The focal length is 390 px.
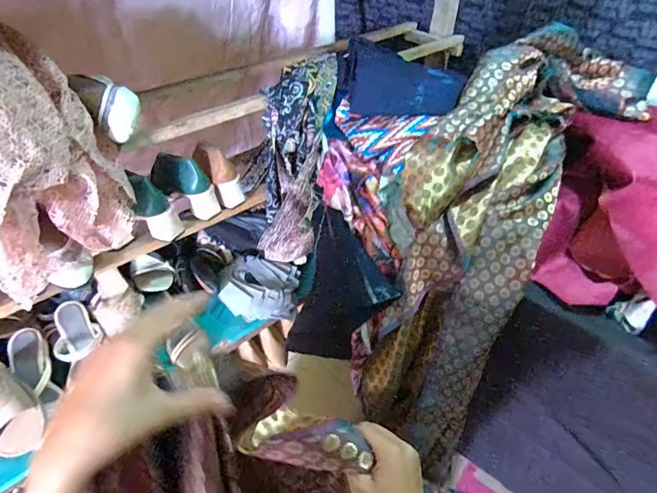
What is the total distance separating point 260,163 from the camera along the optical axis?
37.59 inches

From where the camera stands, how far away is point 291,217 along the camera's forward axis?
756mm

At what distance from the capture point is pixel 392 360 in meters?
0.767

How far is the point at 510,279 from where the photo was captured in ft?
2.105

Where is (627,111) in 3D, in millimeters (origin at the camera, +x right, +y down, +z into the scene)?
(555, -253, 726)

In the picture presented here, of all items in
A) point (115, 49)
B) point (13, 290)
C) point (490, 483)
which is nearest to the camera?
point (13, 290)

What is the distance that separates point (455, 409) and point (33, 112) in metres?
0.882

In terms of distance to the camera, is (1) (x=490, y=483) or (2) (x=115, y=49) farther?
(1) (x=490, y=483)

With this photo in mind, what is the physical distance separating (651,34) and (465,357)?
0.807m

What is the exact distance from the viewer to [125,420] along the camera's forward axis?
266 millimetres

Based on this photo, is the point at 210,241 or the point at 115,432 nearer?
the point at 115,432

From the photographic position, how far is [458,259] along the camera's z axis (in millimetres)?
652

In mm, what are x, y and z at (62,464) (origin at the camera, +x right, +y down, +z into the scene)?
(-173, 141, 250)

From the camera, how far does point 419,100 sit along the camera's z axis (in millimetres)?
687

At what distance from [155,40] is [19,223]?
2.344ft

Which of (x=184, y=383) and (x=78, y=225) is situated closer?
(x=184, y=383)

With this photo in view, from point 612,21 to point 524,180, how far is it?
1.716ft

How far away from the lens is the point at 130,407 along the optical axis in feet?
0.881

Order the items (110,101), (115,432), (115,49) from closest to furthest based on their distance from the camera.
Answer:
1. (115,432)
2. (110,101)
3. (115,49)

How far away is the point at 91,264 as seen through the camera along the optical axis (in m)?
0.660

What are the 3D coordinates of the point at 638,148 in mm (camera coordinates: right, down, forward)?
(512, -164, 646)

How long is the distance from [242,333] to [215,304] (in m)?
0.101

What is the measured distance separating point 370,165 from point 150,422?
1.709 feet
